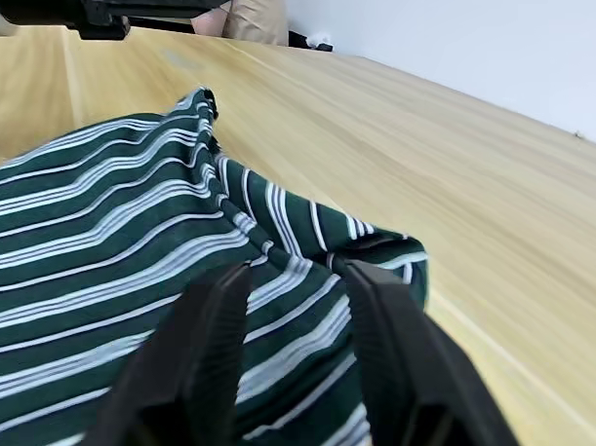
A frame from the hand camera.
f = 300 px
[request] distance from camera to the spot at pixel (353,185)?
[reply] About 274 millimetres
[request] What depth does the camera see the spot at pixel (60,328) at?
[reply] About 123 millimetres
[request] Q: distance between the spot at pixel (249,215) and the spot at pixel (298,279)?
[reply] About 52 millimetres
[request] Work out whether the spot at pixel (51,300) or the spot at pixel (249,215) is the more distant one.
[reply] The spot at pixel (249,215)
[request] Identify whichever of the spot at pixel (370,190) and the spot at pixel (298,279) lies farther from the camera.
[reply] The spot at pixel (370,190)
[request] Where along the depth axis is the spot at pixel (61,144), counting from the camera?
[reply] About 208 millimetres
